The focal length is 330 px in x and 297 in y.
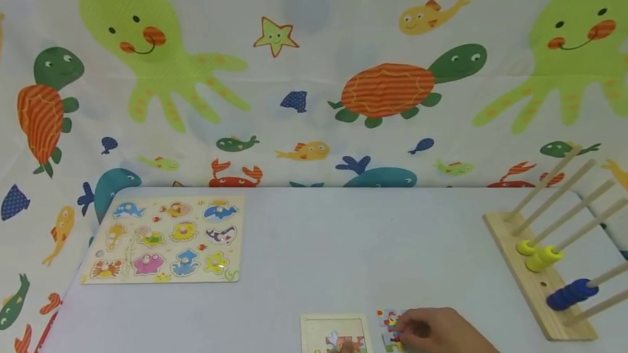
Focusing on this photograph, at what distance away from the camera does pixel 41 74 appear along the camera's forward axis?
0.48 metres

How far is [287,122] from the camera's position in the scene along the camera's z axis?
0.61m

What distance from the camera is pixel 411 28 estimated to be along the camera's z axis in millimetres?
502

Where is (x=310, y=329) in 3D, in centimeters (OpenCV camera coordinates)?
(-0.6, 27.6, 51.2)

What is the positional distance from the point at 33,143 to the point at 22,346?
34.0 centimetres

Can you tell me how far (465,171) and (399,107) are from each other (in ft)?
0.81

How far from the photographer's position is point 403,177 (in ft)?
2.45

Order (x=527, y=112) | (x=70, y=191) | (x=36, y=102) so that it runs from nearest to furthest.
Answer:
(x=36, y=102) → (x=70, y=191) → (x=527, y=112)

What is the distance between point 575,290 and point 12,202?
2.664 feet

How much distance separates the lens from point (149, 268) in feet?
1.86

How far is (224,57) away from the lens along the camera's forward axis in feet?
1.66

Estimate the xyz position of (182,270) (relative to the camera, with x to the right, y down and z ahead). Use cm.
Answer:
(-24.3, 19.4, 56.8)

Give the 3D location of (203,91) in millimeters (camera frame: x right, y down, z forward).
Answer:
(-186, -158, 551)

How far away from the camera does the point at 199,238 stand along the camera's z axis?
2.035 ft

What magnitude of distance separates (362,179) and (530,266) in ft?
1.13

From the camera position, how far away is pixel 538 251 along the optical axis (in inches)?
23.07

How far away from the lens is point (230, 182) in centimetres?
73.8

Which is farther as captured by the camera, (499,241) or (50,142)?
(499,241)

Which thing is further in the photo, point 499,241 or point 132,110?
point 499,241

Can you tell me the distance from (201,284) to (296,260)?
0.18m

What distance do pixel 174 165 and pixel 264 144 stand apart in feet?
0.70

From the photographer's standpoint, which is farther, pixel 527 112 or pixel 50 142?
pixel 527 112

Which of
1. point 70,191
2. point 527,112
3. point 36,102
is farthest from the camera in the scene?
point 527,112
